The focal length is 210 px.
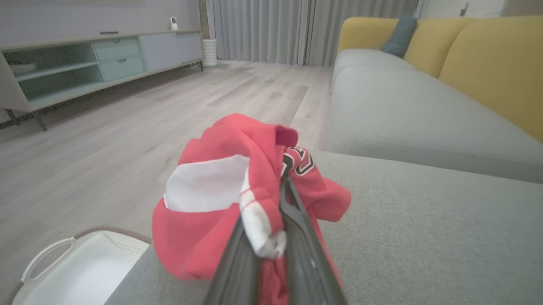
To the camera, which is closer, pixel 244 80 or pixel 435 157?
pixel 435 157

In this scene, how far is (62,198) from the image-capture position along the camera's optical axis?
0.788 m

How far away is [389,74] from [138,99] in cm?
193.3

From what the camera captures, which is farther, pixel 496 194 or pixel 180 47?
pixel 180 47

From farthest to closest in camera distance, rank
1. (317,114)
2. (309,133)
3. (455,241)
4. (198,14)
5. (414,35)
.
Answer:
(198,14) > (414,35) > (317,114) > (309,133) > (455,241)

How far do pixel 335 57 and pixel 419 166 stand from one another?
11.431 feet

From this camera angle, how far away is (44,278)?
1.399ft

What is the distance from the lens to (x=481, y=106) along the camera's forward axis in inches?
28.68

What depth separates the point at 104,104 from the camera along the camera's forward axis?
1.681 meters

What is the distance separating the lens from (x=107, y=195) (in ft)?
2.669

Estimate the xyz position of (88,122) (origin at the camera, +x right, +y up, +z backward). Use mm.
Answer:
(-1266, 273, -1393)

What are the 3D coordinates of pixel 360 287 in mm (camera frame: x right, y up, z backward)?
(83, -117, -188)

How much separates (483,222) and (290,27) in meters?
3.697

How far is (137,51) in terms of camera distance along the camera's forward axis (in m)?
1.818

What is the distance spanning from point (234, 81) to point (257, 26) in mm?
1653

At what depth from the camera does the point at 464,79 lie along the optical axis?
1001 mm

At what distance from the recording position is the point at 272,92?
6.726 ft

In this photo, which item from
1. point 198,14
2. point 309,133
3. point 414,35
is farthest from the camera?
point 198,14

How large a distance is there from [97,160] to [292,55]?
3.230 metres

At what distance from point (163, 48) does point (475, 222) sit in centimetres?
260.4

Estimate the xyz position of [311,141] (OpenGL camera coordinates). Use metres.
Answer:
(0.236, 0.117, -1.220)

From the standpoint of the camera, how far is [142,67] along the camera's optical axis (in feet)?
6.262

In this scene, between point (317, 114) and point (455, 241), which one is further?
point (317, 114)
